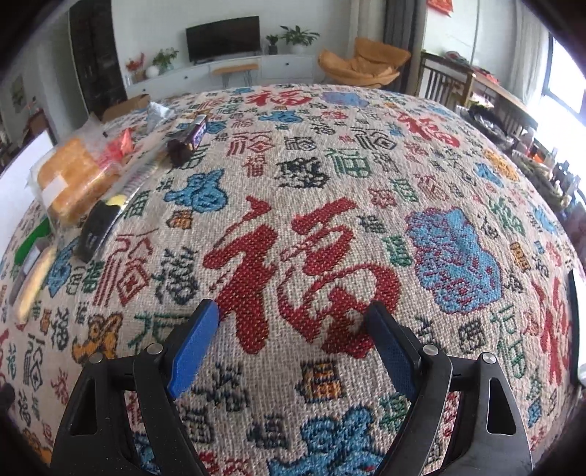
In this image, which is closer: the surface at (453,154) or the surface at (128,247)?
surface at (128,247)
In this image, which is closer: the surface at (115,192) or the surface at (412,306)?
surface at (412,306)
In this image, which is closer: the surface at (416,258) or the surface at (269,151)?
surface at (416,258)
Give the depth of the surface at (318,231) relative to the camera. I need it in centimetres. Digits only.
15.8
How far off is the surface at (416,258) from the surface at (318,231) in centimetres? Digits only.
7.4
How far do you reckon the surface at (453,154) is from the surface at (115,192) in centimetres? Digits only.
42.5
